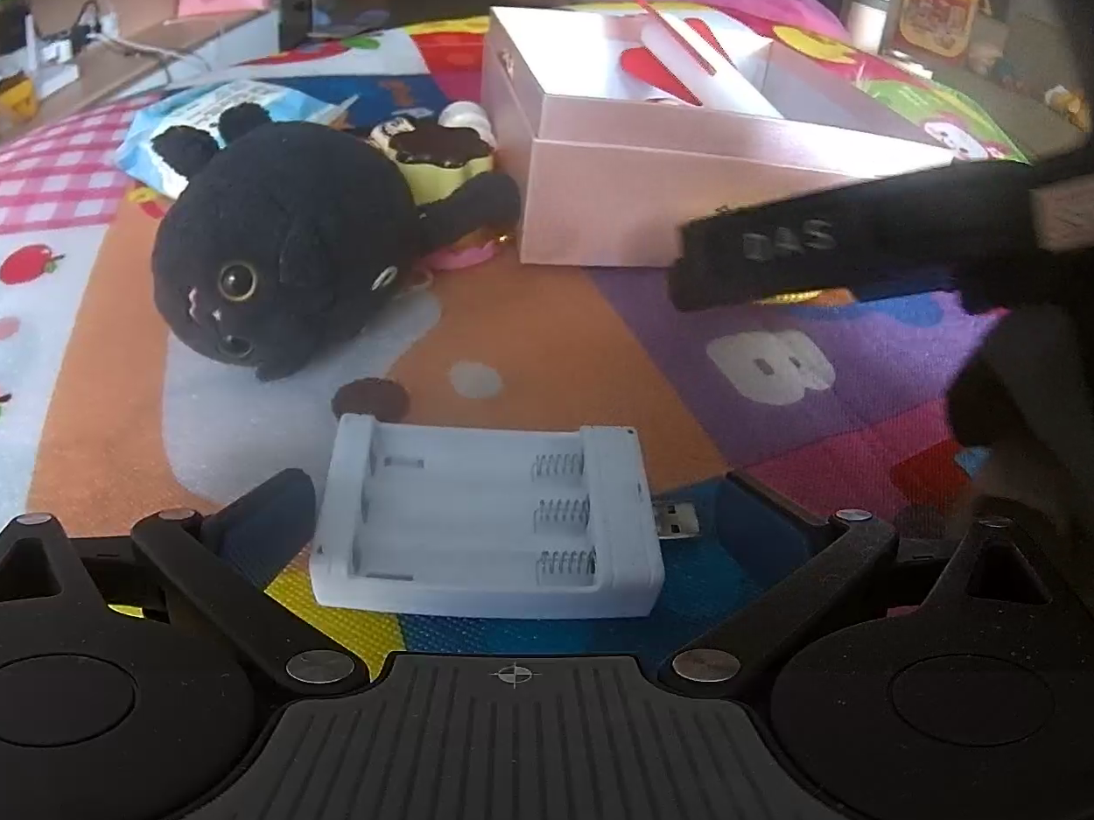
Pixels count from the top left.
[INFO] camera depth of the black plush cat (inches): 6.1
[INFO] the white battery holder span (inches): 2.8
